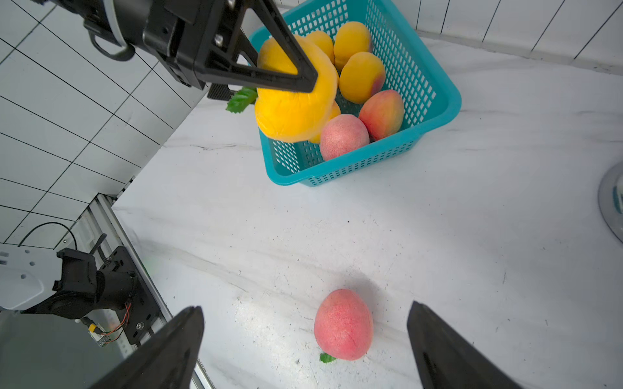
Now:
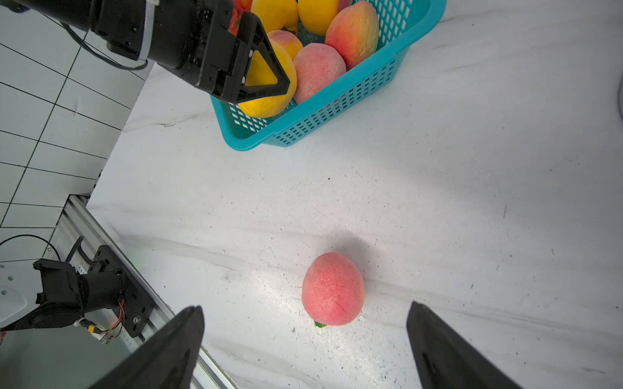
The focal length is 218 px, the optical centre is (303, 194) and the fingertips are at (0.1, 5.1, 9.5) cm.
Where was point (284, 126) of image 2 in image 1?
[319, 172]
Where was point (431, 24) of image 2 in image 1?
[448, 119]
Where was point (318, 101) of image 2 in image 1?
[350, 159]
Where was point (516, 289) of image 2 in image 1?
[513, 353]
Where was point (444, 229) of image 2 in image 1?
[449, 285]
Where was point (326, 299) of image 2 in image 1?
[340, 331]
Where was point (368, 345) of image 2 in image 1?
[370, 387]
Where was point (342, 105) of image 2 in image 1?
[366, 162]
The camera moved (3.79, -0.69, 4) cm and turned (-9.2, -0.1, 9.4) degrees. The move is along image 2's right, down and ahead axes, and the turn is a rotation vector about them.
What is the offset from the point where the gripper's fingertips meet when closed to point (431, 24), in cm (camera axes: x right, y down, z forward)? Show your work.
In image 1: (448, 119)
Lens distortion: small, but non-square pixels can throw off triangulation
Estimated depth ≈ 20.1 cm
Right of the camera ≈ 11.8 cm
Down from the camera ≈ -14.6 cm
Offset = (right, down, depth) − fingertips = (11.8, -14.6, 20.1) − (0.1, 5.1, 9.5) = (11.7, -19.7, 10.6) cm
Between the fingers? no
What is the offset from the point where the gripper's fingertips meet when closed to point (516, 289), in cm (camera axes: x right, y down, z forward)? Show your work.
In image 1: (513, 353)
Lens distortion: small, but non-square pixels can throw off triangulation
Estimated depth ≈ 22.7 cm
Right of the camera ≈ 22.2 cm
Down from the camera ≈ 9.3 cm
Offset = (right, down, depth) − fingertips = (22.2, 9.3, 22.7) − (0.1, 5.1, 9.5) = (22.1, 4.2, 13.2) cm
Between the fingers? no
